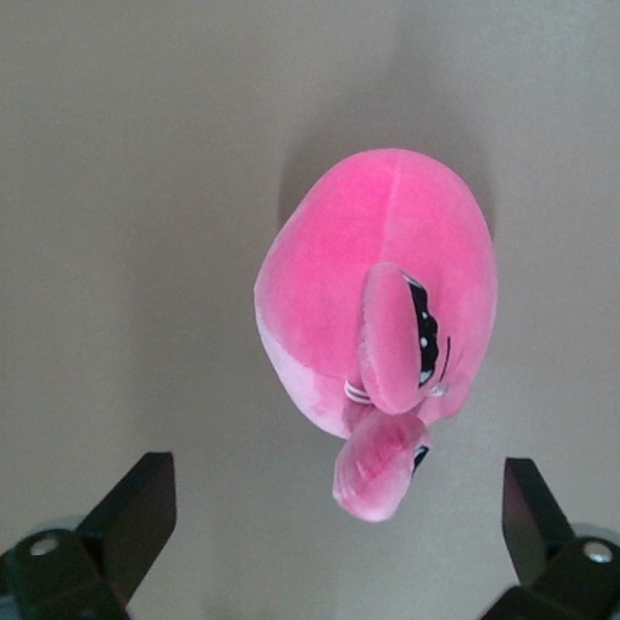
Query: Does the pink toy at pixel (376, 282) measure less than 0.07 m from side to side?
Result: No
